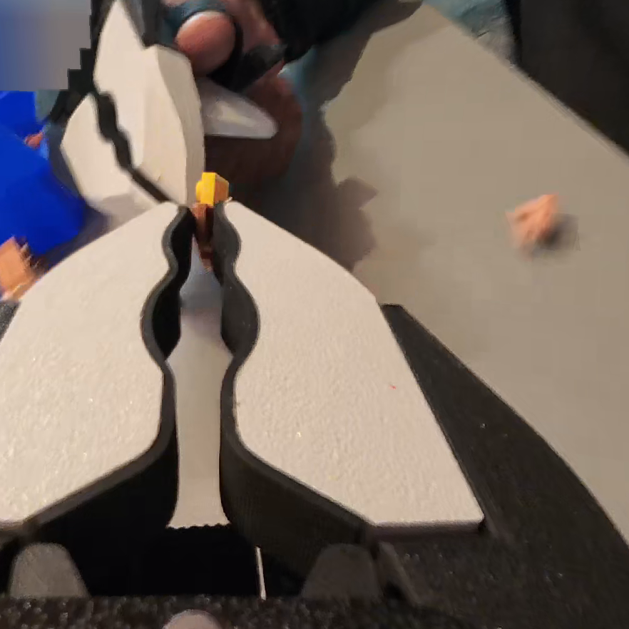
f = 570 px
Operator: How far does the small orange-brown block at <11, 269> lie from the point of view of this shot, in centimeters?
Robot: approx. 27.5 centimeters
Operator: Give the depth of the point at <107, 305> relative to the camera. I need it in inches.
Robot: approx. 3.5 inches
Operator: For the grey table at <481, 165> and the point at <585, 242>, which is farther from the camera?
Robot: the grey table at <481, 165>
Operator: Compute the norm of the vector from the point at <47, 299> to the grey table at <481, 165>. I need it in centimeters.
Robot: approx. 20.2 centimeters
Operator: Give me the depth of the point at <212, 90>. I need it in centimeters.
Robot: approx. 19.9 centimeters
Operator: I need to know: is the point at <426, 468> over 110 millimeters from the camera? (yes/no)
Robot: no
